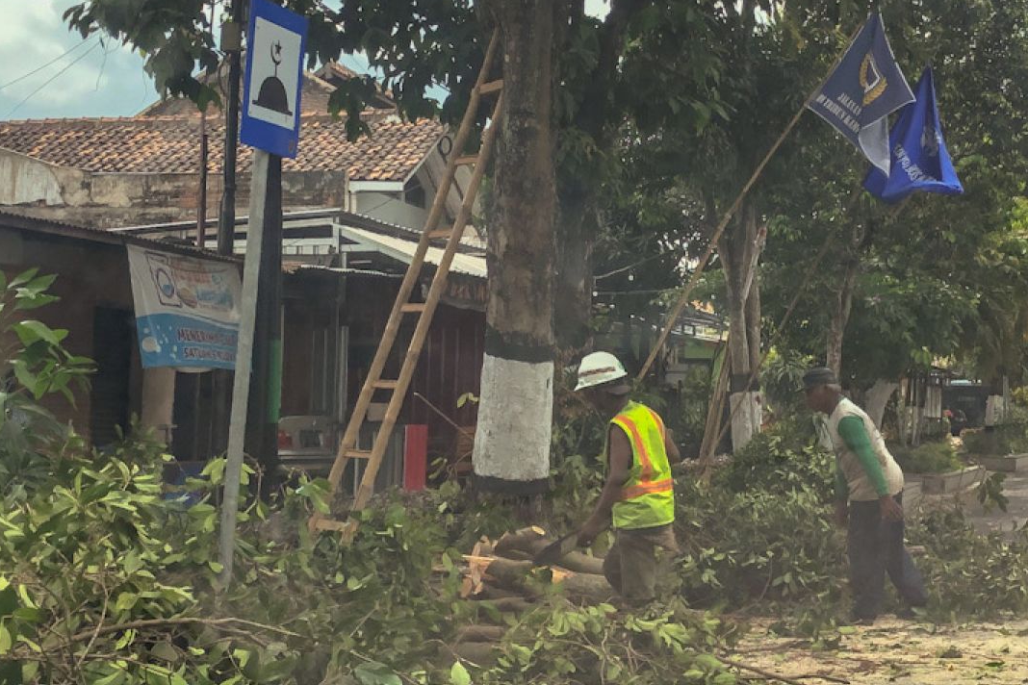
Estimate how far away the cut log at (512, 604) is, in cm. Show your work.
Edge pixels: (486, 604), (533, 604)
Real size: about 24.0 cm
Size in pixels = 533 - 486 = 47 px
Focal length: about 1400 px
Distance = focal length * real size / size in pixels = 1400 * 24.0 / 47 = 714.9 cm
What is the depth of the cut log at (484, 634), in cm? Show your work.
Edge pixels: (458, 633), (504, 633)
Real size: about 21.8 cm
Size in pixels = 504 - 458 = 46 px
Distance = focal length * real size / size in pixels = 1400 * 21.8 / 46 = 663.5 cm
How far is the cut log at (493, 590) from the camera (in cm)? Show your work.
Edge pixels: (472, 596), (522, 596)
Real size: about 26.2 cm
Size in pixels = 522 - 472 = 50 px
Distance = focal length * real size / size in pixels = 1400 * 26.2 / 50 = 733.6 cm
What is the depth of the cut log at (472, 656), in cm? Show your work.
Edge pixels: (440, 653), (497, 655)
Real size: about 25.8 cm
Size in pixels = sqrt((497 - 440)^2 + (655 - 653)^2) = 57 px
Distance = focal length * real size / size in pixels = 1400 * 25.8 / 57 = 633.7 cm
